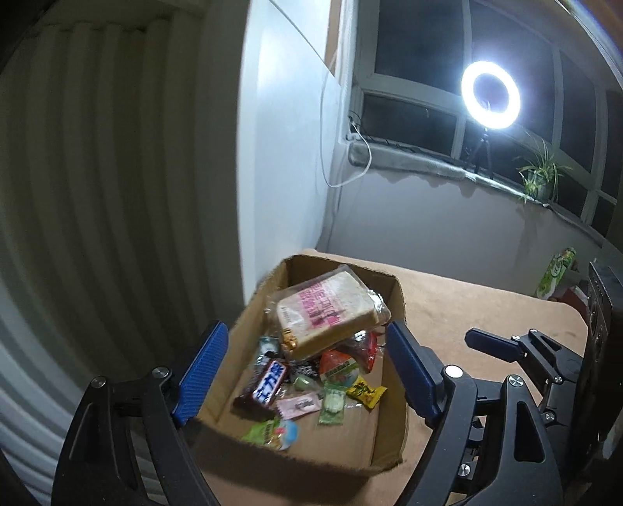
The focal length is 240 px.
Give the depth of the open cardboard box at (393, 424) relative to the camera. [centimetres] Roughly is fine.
Its depth is about 16 cm.

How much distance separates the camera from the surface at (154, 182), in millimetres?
The surface at (154, 182) sits about 199 mm away.

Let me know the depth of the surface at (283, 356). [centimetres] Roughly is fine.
Around 25 cm.

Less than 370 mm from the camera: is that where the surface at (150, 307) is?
yep

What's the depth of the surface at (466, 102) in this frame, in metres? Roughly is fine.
Approximately 0.61 m.

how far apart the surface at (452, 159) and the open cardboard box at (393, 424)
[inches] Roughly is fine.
62 in or so.

